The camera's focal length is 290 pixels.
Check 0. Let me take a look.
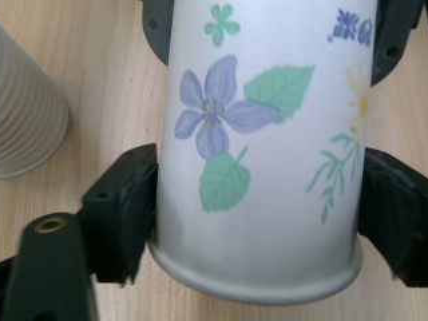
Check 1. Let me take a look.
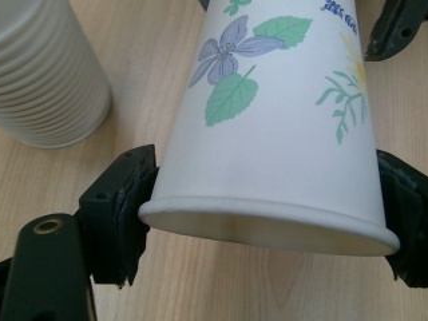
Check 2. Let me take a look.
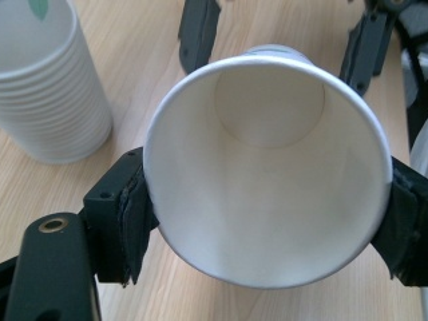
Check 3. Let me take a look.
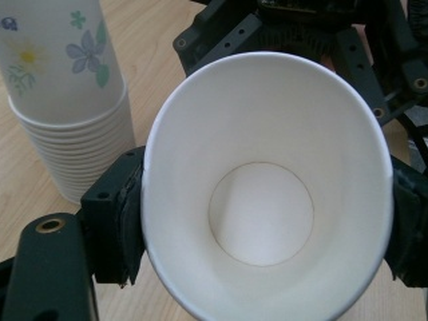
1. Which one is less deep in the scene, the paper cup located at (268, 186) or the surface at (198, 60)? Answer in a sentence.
The paper cup located at (268, 186) sits closer.
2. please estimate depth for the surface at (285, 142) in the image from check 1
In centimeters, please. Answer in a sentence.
Its depth is about 6.1 cm.
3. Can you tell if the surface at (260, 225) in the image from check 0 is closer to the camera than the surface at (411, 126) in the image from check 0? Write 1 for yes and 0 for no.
1
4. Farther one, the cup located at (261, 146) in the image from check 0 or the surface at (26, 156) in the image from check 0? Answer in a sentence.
The surface at (26, 156) in the image from check 0 is the more distant one.
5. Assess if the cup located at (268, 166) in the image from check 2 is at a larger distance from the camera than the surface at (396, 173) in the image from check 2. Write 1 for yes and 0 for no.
1
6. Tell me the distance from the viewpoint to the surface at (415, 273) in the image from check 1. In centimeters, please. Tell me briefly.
Somewhere near 6.9 cm.
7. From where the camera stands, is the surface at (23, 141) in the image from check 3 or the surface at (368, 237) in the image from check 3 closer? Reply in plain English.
Going with the surface at (368, 237) in the image from check 3.
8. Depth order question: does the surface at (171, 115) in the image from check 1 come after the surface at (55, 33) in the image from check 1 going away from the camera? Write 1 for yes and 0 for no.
1
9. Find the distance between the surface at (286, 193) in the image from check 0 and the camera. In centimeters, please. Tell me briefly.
Roughly 6.8 cm.
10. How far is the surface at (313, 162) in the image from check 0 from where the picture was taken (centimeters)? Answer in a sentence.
Its depth is about 6.8 cm.
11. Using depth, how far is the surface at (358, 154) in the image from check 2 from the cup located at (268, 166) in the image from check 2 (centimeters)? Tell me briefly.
Looks like 5.8 cm.
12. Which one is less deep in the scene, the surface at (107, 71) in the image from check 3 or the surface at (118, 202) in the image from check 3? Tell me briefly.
the surface at (118, 202) in the image from check 3
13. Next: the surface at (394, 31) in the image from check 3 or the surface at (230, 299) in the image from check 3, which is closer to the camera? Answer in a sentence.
The surface at (230, 299) in the image from check 3 is nearer.
